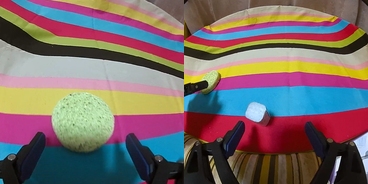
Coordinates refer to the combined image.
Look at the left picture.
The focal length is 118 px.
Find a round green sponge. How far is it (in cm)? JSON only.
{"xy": [82, 122], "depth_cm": 13.6}
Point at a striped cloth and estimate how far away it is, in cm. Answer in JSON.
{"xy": [84, 74], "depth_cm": 19.9}
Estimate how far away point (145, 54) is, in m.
0.29
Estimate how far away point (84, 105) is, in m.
0.15
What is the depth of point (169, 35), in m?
0.36
